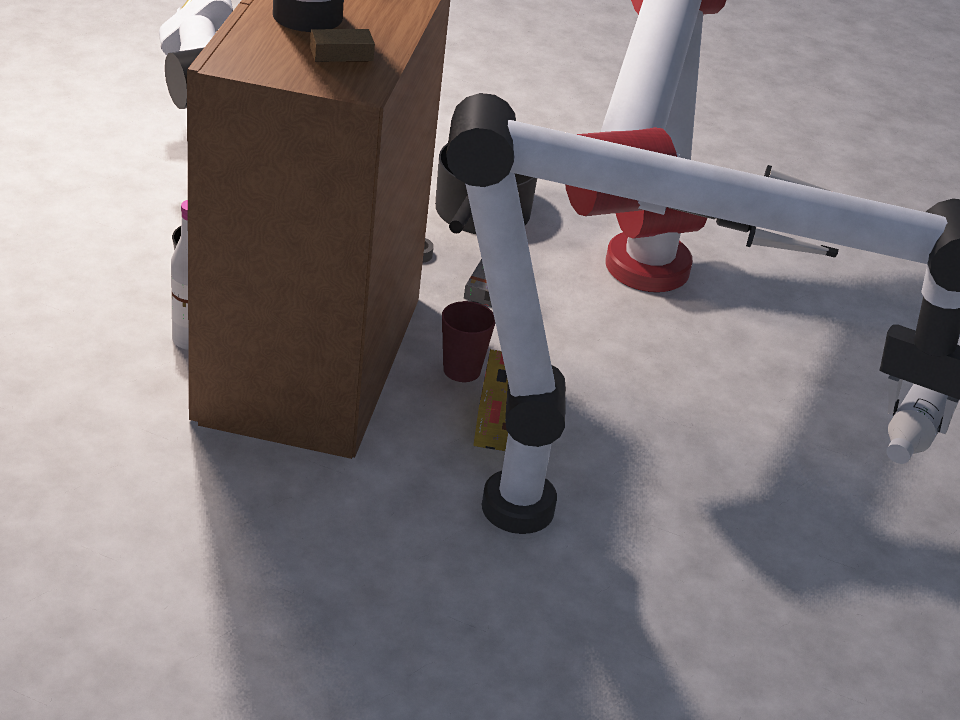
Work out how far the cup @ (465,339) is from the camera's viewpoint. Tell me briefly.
It's about 2.21 m away.
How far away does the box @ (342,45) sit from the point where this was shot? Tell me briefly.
Approximately 1.85 m.
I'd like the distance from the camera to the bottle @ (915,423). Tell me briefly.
Estimated at 1.90 m.
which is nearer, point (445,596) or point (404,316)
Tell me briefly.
Point (445,596).
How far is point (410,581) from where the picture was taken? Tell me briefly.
It's about 1.95 m away.
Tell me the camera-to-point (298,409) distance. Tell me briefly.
Estimated at 2.08 m.
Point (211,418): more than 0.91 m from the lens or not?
yes
